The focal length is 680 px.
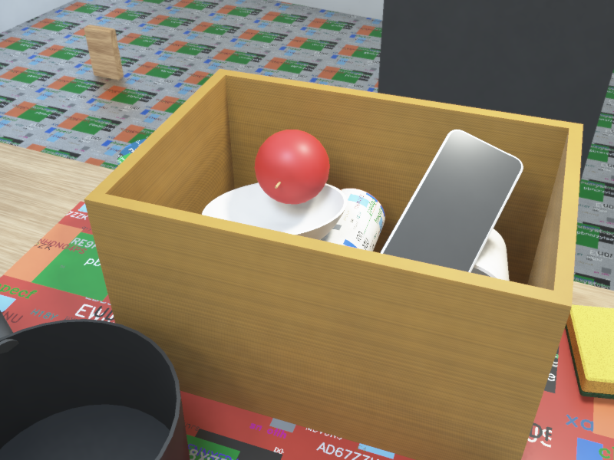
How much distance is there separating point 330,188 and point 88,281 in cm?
31.7

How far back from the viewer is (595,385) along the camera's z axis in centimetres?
65.5

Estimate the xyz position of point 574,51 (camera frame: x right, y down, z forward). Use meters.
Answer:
(0.625, -0.417, 1.589)

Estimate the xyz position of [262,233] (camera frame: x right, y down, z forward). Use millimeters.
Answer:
(-34, 3, 518)

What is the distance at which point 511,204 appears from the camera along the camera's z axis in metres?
0.711

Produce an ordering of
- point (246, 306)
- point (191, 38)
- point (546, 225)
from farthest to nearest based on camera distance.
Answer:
point (191, 38), point (546, 225), point (246, 306)

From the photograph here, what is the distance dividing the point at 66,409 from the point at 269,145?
0.321 meters

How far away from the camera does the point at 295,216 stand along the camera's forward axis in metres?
0.714

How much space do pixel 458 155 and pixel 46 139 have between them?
2.609m

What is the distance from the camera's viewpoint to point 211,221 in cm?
53.0

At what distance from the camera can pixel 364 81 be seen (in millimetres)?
3317

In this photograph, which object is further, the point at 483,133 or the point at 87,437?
the point at 483,133

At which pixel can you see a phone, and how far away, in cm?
(456,204), 60.4 cm

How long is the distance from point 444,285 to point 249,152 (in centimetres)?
37.0

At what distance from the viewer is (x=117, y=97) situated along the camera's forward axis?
10.479 feet

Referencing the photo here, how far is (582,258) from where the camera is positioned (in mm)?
2271

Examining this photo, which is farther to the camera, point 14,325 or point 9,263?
point 9,263

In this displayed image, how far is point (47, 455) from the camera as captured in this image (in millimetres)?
614
